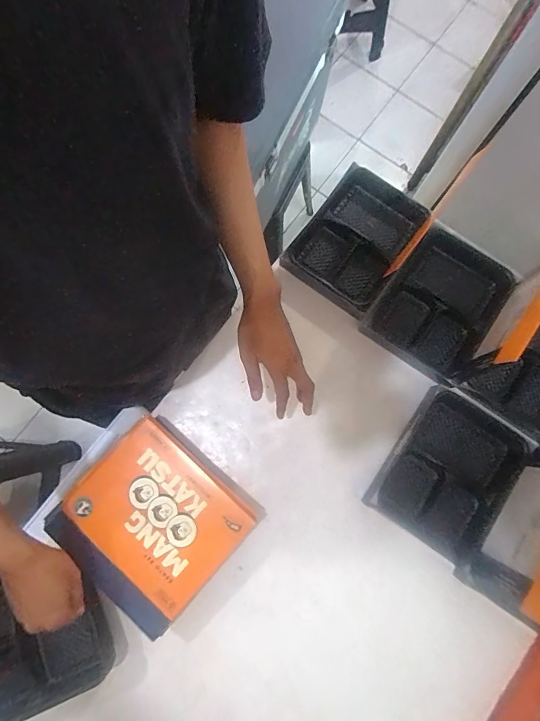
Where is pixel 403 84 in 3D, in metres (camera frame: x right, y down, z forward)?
(0.589, -1.214, 1.741)

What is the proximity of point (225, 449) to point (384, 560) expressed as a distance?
0.30 meters

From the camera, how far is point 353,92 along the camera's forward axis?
1.76 metres

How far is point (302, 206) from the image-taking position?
155.2cm

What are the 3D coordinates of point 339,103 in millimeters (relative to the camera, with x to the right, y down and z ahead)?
(306, -1125, 1737)

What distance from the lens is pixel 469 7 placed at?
1806 millimetres

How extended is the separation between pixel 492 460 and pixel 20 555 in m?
0.65

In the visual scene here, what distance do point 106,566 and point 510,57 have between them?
92.7cm

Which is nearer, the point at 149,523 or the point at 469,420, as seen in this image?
the point at 149,523

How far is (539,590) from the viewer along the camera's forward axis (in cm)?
45.2

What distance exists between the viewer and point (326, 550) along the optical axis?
599 mm

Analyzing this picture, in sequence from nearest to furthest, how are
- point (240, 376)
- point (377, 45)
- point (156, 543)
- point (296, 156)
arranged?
point (156, 543) < point (240, 376) < point (296, 156) < point (377, 45)

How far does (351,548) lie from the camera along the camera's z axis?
0.60 m

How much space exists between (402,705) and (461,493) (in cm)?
30.5

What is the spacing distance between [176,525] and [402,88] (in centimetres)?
198.6

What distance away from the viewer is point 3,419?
53.74 inches

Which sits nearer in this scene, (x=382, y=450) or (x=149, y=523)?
(x=149, y=523)

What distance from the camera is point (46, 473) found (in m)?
1.29

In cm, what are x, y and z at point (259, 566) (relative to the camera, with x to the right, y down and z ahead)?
(-1.6, 31.4, 60.5)

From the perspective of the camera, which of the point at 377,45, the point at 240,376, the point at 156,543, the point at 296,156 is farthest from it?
the point at 377,45

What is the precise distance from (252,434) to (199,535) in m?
0.18

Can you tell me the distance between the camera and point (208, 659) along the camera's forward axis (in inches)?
23.13
